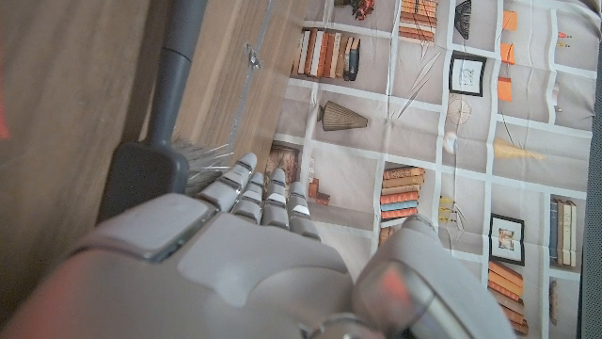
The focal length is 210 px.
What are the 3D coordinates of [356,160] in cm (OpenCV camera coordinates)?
(13.5, -4.0, 55.1)

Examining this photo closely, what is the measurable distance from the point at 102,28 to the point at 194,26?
0.039 meters

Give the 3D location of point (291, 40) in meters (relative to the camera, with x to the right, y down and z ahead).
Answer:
(-0.031, -0.287, 0.478)

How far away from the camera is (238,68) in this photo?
23.6 cm

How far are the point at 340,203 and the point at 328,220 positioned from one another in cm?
5.0

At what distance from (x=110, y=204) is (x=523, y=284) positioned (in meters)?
0.833

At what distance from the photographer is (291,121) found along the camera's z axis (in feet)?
1.813

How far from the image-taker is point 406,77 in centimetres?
57.7

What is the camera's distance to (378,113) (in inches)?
22.22

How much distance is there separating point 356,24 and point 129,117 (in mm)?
648

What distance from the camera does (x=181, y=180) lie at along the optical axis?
11.0 centimetres

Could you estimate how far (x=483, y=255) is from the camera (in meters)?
0.544

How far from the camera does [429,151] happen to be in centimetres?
56.1

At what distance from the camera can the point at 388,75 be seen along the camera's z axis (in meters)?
0.575

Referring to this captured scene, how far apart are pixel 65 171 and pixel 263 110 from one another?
0.319 meters

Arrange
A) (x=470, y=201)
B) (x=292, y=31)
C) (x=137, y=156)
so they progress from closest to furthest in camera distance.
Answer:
1. (x=137, y=156)
2. (x=292, y=31)
3. (x=470, y=201)

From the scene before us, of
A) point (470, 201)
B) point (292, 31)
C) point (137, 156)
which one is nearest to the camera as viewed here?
point (137, 156)

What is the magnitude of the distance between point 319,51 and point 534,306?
83.7cm

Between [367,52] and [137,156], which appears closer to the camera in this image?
[137,156]

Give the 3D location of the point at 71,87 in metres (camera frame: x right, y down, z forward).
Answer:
(-0.094, -0.033, 0.084)

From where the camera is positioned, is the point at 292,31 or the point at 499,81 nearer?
the point at 292,31

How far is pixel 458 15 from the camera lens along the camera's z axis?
600 mm

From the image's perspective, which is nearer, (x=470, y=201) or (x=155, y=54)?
(x=155, y=54)
